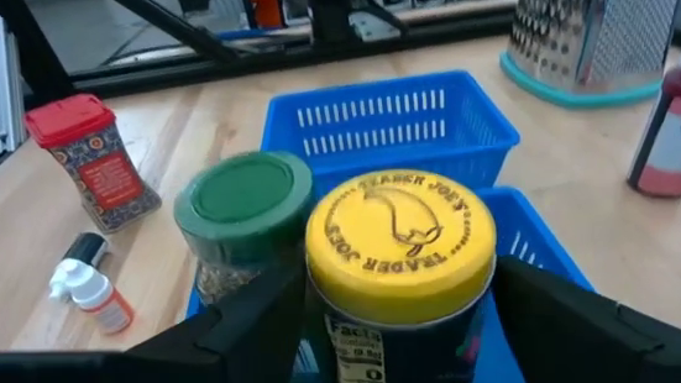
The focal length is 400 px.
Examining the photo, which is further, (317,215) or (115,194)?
(115,194)

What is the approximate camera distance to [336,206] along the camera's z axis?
109 mm

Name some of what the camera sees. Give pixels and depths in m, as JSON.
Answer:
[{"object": "yellow lid", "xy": [401, 242], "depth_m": 0.096}, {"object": "green-lidded jar", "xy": [244, 200], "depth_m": 0.124}]

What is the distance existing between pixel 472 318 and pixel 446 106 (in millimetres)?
245

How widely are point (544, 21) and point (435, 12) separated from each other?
0.259 meters

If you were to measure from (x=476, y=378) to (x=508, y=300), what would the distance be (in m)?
0.100

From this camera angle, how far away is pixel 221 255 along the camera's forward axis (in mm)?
119

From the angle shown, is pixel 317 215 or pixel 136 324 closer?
pixel 317 215

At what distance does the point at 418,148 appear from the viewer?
32.7cm

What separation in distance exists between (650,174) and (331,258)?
247mm

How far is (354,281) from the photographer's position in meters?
0.090

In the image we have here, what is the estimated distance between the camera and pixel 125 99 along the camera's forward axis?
0.520 m

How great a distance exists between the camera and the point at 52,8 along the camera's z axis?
3.875 metres

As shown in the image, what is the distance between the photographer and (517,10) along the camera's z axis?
40.6cm

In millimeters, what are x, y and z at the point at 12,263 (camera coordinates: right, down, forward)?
(-231, 51, 289)

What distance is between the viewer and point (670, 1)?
0.311m

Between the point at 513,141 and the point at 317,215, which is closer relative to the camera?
the point at 317,215

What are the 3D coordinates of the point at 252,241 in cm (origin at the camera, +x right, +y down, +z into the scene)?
(-2.5, 1.4, 11.4)
